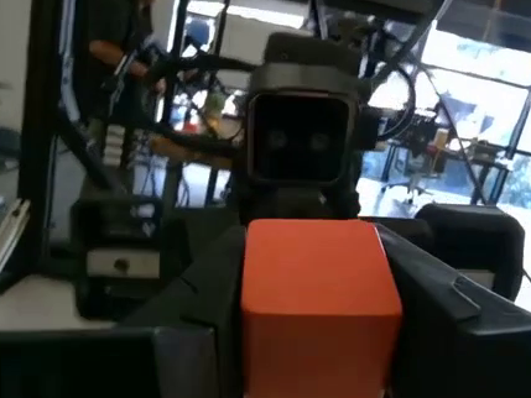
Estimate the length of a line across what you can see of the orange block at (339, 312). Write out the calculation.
Physical span ≈ 2.8 cm
Edges: (243, 312), (400, 312)
Apparent span = 400 − 243 = 157 px
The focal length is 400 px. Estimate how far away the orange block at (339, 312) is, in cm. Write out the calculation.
Depth = focal length × physical span / apparent span = 400 × 2.8 / 157 = 7.1 cm
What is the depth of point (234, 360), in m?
0.073
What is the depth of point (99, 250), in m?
0.167
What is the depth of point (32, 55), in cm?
47.6
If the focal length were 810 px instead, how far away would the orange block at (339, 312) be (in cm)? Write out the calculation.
Depth = focal length × physical span / apparent span = 810 × 2.8 / 157 = 14.4 cm
